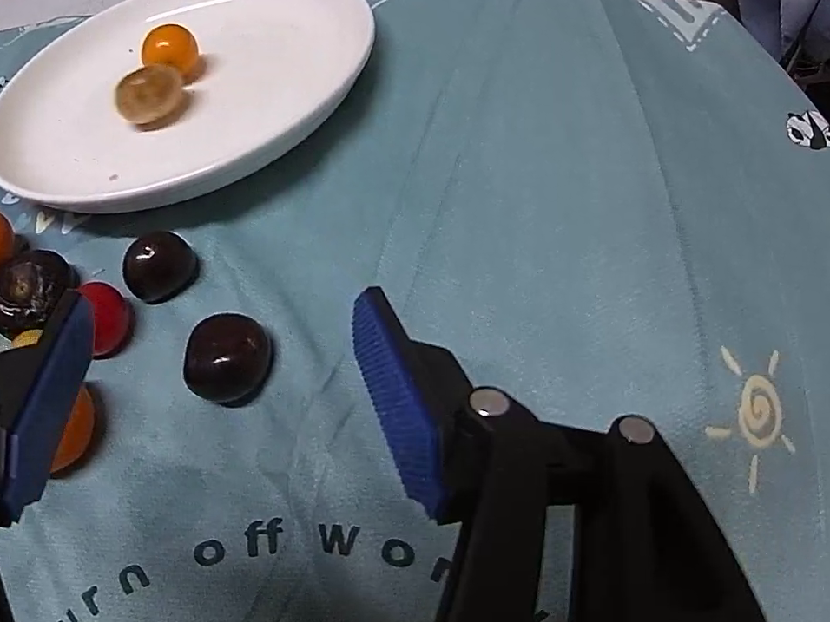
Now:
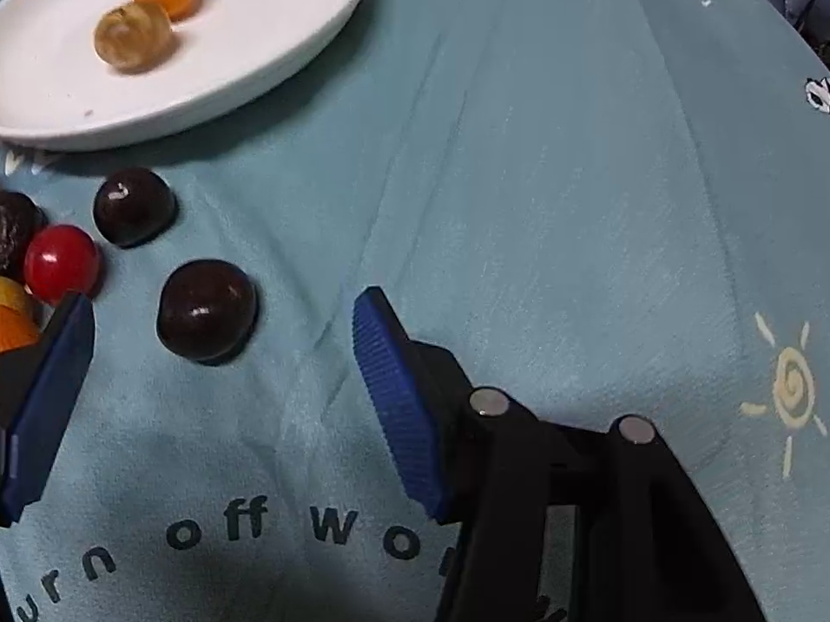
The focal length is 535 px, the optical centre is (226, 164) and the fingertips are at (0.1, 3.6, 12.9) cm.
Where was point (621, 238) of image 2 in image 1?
[598, 286]
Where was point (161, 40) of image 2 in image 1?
[179, 104]
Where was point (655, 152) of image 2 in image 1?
[633, 203]
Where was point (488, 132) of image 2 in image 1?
[479, 191]
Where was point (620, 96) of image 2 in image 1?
[601, 151]
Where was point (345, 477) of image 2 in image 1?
[348, 498]
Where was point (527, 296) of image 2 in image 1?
[514, 340]
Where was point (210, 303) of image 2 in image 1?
[231, 352]
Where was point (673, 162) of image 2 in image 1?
[649, 212]
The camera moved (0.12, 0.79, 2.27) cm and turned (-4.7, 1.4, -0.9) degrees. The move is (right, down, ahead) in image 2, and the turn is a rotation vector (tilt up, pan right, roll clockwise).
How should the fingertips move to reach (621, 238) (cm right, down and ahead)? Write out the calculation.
Same point in image 1: (598, 286)
Lens distortion: too large to triangulate
Depth ~ 12.8 cm
Right of the camera ~ 11.9 cm
Down from the camera ~ 2.2 cm
Offset = (right, down, depth) - fingertips = (11.9, 2.2, 12.8) - (0.1, 3.6, 12.9) = (11.8, -1.4, -0.1) cm
Between the fingers? no
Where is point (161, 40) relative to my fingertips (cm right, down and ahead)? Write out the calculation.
Same point in image 1: (179, 104)
Lens distortion: too large to triangulate
Depth ~ 26.9 cm
Right of the camera ~ -3.4 cm
Down from the camera ~ -6.4 cm
Offset = (right, down, depth) - fingertips = (-3.4, -6.4, 26.9) - (0.1, 3.6, 12.9) = (-3.5, -10.0, 14.0) cm
Between the fingers? no
